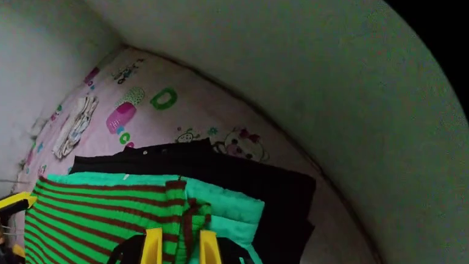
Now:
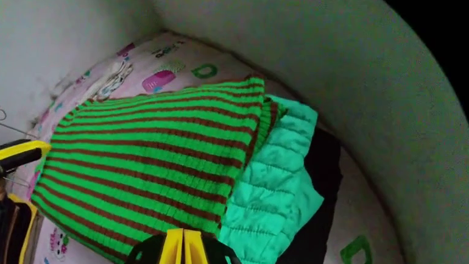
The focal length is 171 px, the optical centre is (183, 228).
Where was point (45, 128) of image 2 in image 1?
[32, 170]
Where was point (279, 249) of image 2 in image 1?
out of view
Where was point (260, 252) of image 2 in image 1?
out of view
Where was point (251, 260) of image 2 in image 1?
out of view
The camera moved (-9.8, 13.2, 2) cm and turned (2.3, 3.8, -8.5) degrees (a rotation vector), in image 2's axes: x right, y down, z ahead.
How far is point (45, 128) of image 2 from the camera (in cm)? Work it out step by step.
Same point in image 1: (32, 170)
Lens distortion: too large to triangulate
Depth ~ 66.6 cm
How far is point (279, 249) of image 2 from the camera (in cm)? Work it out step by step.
Same point in image 1: out of view, so can't triangulate
Depth ~ 17.5 cm
